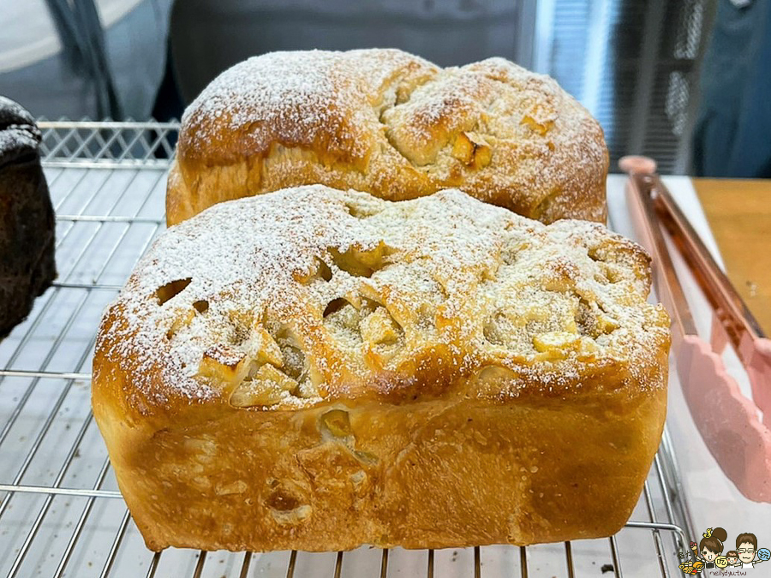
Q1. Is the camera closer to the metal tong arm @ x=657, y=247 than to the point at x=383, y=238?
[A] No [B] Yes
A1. A

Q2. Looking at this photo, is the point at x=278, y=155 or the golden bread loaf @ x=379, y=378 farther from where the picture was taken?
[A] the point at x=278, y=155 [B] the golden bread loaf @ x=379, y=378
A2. A

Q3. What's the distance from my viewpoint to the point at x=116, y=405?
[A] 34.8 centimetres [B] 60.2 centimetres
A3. A

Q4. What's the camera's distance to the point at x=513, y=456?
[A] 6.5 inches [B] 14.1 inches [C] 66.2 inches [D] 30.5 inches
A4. B

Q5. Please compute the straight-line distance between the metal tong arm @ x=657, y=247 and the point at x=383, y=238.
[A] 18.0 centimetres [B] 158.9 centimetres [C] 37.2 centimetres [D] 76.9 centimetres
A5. A

